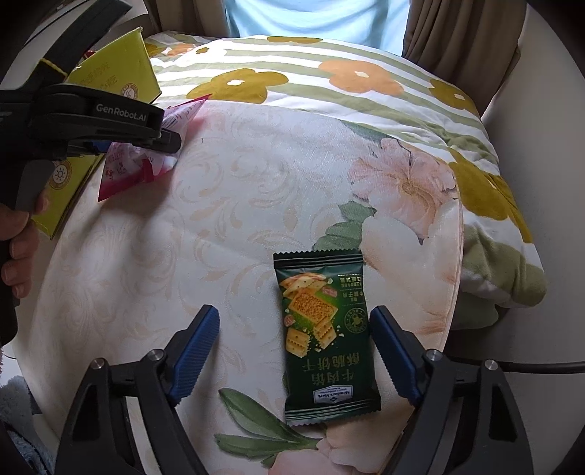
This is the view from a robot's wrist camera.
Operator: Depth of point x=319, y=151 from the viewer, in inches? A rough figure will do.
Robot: 7 inches
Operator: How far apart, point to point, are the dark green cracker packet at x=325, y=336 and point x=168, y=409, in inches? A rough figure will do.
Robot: 3 inches
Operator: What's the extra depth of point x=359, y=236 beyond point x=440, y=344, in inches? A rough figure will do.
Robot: 2 inches
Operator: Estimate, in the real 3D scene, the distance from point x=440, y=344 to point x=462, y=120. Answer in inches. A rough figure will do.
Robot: 29 inches
